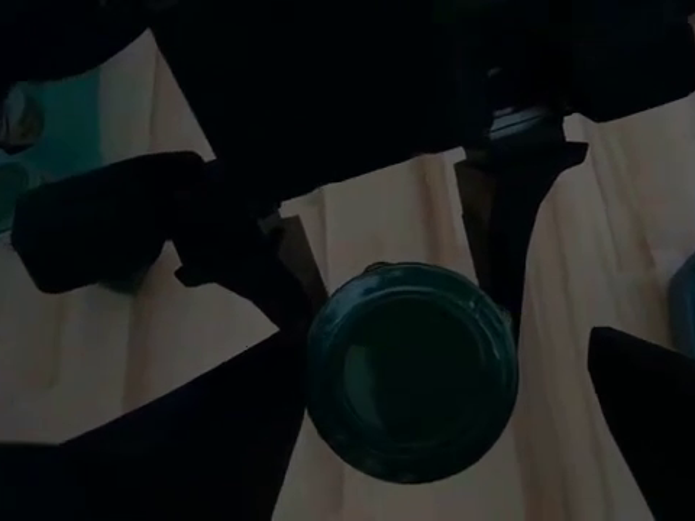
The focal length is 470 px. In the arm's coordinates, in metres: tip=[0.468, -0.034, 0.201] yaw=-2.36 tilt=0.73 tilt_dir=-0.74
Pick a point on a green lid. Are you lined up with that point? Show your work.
Green lid: pixel (414, 371)
Spot straight below the gripper: (458, 344)
Gap right in the image: about -0.010 m
Gap up in the image: about -0.009 m
Image right, in the arm's axes = (cos(yaw), sin(yaw)) = (cos(-2.36), sin(-2.36)) = (-0.710, -0.704)
Image up, in the arm's axes = (-sin(yaw), cos(yaw)) = (0.704, -0.710)
Move = gap right * image right + gap up * image up = -0.010 * (-0.710, -0.704) + (-0.009) * (0.704, -0.710) = (0.001, 0.013) m
Goal = tip + move = (0.468, -0.034) + (0.001, 0.013) = (0.469, -0.021) m
Distance to move = sqrt(0.001^2 + 0.013^2) = 0.013 m
Lined up (within 0.02 m)? 0.013 < 0.02, so yes
